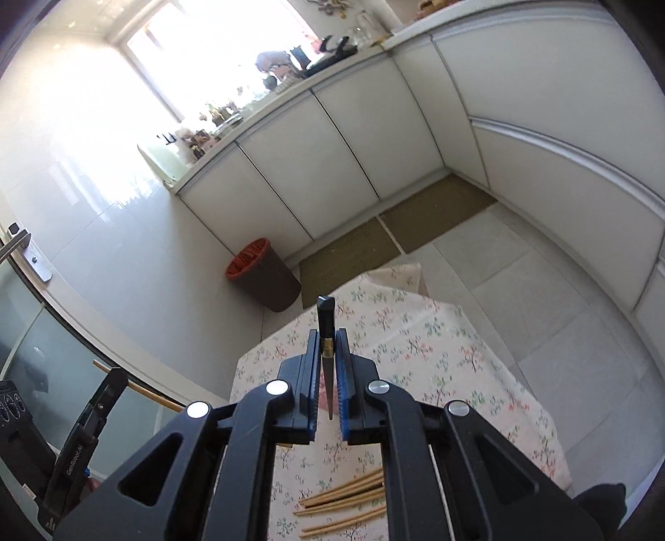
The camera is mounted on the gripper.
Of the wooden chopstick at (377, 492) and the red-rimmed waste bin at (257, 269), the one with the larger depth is the red-rimmed waste bin.
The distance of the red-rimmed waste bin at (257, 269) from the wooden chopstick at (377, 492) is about 93.8 cm.
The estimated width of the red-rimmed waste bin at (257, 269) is 21.7 cm.
